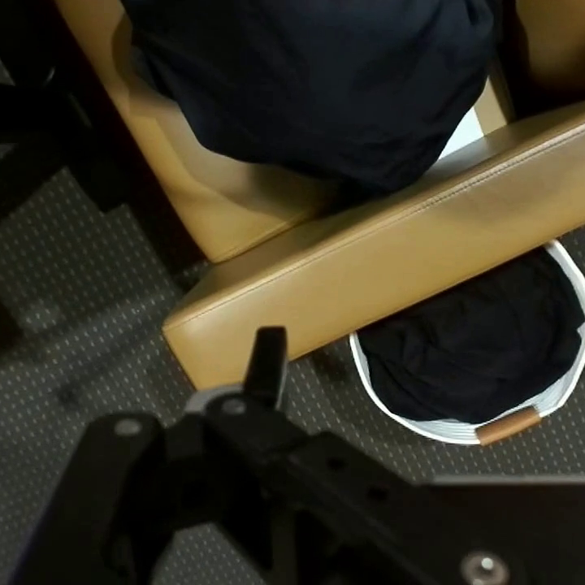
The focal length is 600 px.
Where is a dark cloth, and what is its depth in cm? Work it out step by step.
Pixel: (470, 352)
Opposite edges: (378, 396), (580, 303)
Size in the image = √((580 − 378)² + (396 − 303)²) = 222 px
Physical size ≈ 38.6 cm
Depth = focal length × physical size ÷ size in the image = 600 × 38.6 ÷ 222 = 104.3 cm
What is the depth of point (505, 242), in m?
0.599
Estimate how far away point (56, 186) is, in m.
1.260
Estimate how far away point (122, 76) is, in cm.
79.3
